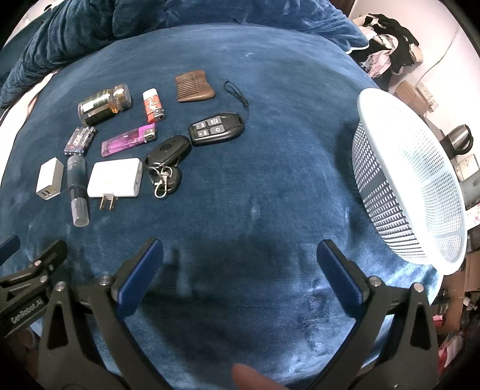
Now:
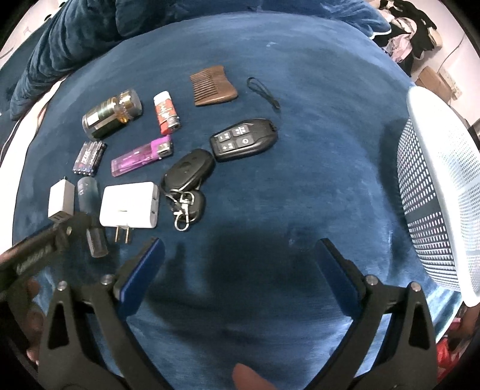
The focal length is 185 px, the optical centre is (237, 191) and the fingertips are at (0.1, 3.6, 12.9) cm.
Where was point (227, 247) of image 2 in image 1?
[197, 211]
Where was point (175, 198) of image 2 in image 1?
[157, 169]
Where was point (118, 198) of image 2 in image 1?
[106, 171]
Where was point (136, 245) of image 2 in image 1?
[119, 212]
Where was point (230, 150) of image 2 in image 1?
[205, 136]
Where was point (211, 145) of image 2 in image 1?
[189, 132]
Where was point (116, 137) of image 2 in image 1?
[105, 125]
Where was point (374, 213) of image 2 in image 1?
[328, 190]
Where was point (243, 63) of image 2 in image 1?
[221, 68]
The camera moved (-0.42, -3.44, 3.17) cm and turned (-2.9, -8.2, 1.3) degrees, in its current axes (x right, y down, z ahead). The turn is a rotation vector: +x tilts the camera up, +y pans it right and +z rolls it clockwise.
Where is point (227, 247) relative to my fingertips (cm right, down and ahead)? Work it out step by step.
In image 1: (197, 211)
Lens distortion: small
With the camera's turn undone = (197, 211) rotated by (2.9, 8.2, -1.3) degrees = (225, 202)
Disparity in y = 202 - 247 = -45 px
Pixels from centre = 202 - 191 = 11 px
Depth = (focal length · move down - pixels from centre · move ahead) / disparity = (185 · (-3.44) - 11 · 3.17) / (-45) = (-636.4 - 34.87) / (-45) = -671.27 / (-45) = 14.9 cm
Right of the camera = (x - centre x) · depth / focal length = (227 - 237) · 14.9 / 185 = -0.8 cm
Down from the camera = (y - centre y) · depth / focal length = (247 - 191) · 14.9 / 185 = 4.5 cm
Offset = (right, down, depth) - fingertips = (-0.8, 4.5, 14.9) - (0.1, 3.6, 12.9) = (-0.9, 0.9, 2.0) cm
Between the fingers? no
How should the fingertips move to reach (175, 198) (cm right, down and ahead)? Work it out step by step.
In image 1: (157, 169)
Lens distortion: small
With the camera's turn undone = (157, 169) rotated by (2.9, 8.2, -1.3) degrees = (186, 162)
Disparity in y = 162 - 198 = -36 px
Pixels from centre = 162 - 191 = -29 px
Depth = (focal length · move down - pixels from centre · move ahead) / disparity = (185 · (-3.44) - (-29) · 3.17) / (-36) = (-636.4 - (-91.93)) / (-36) = -544.47 / (-36) = 15.1 cm
Right of the camera ≈ -5.3 cm
Down from the camera ≈ 0.5 cm
Offset = (right, down, depth) - fingertips = (-5.3, 0.5, 15.1) - (0.1, 3.6, 12.9) = (-5.4, -3.1, 2.2) cm
Between the fingers? no
